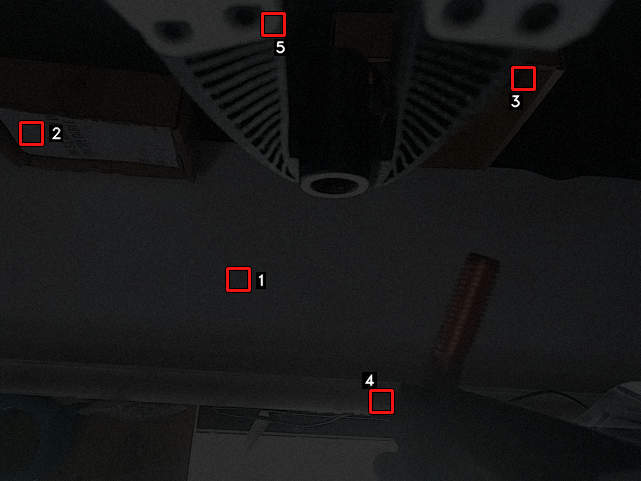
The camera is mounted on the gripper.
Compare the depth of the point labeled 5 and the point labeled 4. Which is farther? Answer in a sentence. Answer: The point labeled 4 sits farther back.
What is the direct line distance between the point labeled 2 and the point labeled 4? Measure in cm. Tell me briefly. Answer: Roughly 38.1 centimetres in a straight line.
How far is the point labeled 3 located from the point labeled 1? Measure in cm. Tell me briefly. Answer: 30.6 centimetres
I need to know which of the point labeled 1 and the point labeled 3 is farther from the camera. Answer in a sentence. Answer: The point labeled 1 lies farther out.
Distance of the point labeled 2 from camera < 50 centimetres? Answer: Yes.
